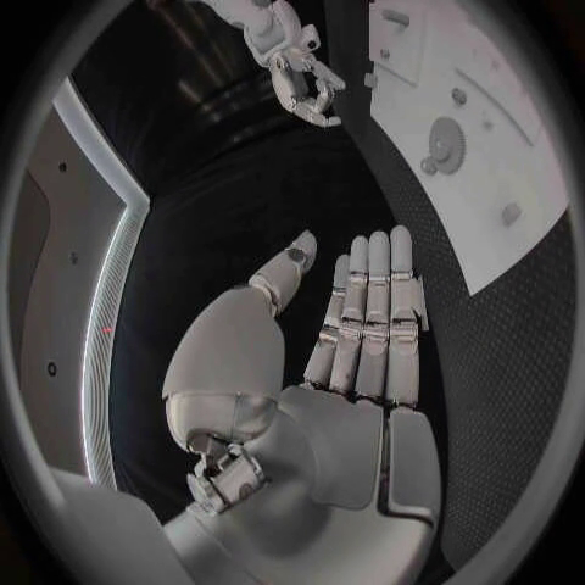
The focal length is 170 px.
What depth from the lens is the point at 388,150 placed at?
0.954 feet

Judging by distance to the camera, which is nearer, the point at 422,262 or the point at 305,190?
the point at 422,262

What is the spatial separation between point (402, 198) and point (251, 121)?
1292 mm

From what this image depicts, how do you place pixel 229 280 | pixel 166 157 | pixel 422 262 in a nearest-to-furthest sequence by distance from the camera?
pixel 422 262
pixel 229 280
pixel 166 157

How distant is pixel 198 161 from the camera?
113.7 centimetres

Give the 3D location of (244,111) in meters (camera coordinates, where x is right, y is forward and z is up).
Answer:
(-0.386, 0.936, 1.100)

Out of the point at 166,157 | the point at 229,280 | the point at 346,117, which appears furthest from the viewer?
the point at 166,157

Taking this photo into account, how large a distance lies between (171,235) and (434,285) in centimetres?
136.8

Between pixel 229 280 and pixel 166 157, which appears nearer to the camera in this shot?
pixel 229 280

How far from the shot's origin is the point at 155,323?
71.5 cm

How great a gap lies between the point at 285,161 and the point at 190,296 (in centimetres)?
88.0

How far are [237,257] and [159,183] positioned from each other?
4.208 ft

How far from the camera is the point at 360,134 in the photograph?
40.2 centimetres

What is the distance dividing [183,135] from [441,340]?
67.98 inches

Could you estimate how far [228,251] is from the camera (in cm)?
78.9

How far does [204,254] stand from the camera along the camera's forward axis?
81.8cm

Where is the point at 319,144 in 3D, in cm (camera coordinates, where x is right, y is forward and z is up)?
(17.4, 99.3, 84.2)

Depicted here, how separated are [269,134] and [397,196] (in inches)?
50.29

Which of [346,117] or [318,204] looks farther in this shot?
[318,204]

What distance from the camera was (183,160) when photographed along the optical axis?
107.4 centimetres

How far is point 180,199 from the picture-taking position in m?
1.091

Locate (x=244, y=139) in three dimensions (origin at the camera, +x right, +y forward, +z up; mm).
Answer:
(-422, 1116, 1016)

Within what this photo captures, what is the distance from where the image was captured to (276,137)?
1.127 meters
